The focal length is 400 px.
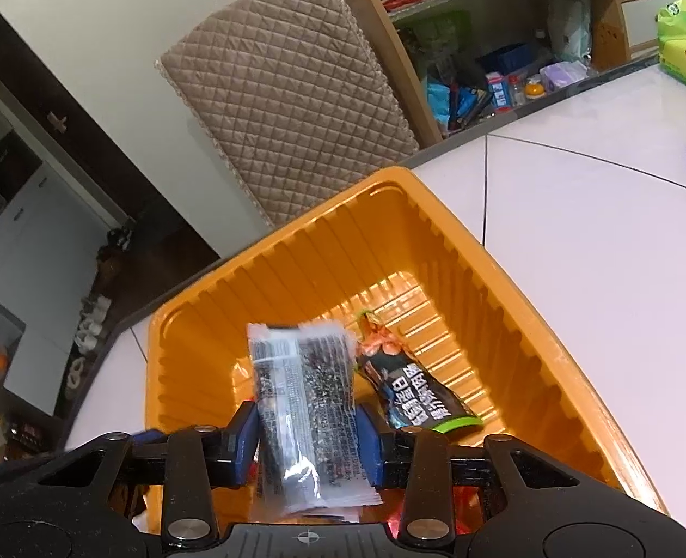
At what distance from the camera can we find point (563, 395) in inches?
5.17

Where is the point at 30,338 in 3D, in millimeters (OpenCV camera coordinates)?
(-1639, 278, 1666)

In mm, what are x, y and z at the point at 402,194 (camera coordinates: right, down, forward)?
(39, -55, 260)

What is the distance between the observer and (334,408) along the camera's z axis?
5.37 inches

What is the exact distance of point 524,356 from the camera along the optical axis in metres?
0.159

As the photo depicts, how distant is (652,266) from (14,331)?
93.27 inches

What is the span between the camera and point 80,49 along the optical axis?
0.824m

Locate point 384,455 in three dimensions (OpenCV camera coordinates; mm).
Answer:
(11, 44, 95)

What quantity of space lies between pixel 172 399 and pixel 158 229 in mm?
2636

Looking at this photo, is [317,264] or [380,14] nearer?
[317,264]

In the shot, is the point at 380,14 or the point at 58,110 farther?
the point at 58,110

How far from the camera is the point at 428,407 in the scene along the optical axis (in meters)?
0.199

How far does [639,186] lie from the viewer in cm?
24.7

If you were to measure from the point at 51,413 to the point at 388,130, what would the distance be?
2.000 metres

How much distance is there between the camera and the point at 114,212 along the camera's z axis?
8.898 feet

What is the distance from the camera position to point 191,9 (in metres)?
0.847

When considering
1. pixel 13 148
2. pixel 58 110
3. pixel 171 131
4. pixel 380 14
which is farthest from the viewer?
pixel 58 110

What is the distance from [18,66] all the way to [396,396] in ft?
10.400

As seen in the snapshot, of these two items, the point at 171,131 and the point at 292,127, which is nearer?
the point at 292,127

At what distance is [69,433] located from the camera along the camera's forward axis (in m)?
0.362

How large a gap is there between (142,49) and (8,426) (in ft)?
6.148

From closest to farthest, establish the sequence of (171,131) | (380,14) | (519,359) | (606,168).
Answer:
(519,359), (606,168), (380,14), (171,131)

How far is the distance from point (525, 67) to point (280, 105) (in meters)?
0.649
